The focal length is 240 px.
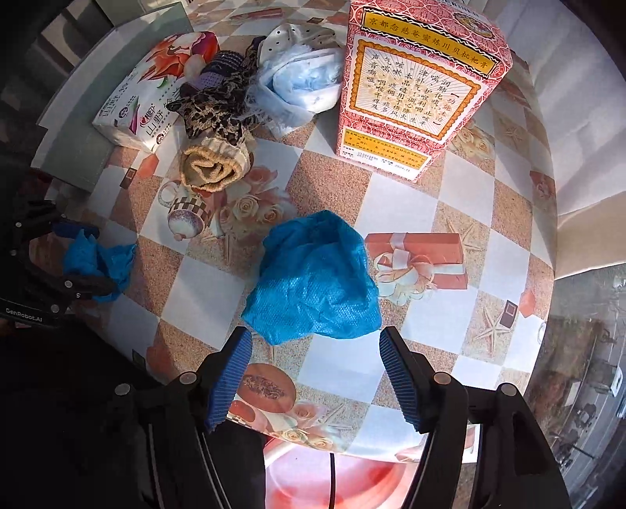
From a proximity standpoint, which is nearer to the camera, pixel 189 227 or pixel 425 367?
pixel 425 367

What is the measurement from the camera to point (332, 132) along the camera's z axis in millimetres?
204

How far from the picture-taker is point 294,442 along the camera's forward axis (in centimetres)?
17.3

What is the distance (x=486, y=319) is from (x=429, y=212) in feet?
0.383

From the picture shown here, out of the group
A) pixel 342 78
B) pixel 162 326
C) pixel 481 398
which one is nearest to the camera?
pixel 481 398

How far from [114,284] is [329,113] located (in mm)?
257

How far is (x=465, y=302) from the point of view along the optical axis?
7.41 inches

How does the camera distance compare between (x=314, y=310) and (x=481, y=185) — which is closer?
(x=314, y=310)

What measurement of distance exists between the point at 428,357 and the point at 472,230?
125 mm

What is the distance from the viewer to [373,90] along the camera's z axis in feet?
0.354

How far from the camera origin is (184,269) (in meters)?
0.193

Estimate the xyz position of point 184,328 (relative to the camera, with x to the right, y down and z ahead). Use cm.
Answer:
(-11.4, 5.3, 18.5)

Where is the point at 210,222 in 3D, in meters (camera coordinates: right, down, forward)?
(-0.092, -0.040, 0.197)

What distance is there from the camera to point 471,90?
0.255 ft

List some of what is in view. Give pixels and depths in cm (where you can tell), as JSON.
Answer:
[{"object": "red carton", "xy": [418, 86], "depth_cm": 9.3}, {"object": "checked tablecloth", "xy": [422, 352]}]

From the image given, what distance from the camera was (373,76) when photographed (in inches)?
3.83

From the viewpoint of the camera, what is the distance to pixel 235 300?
190mm

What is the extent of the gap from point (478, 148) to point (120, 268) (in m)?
0.394
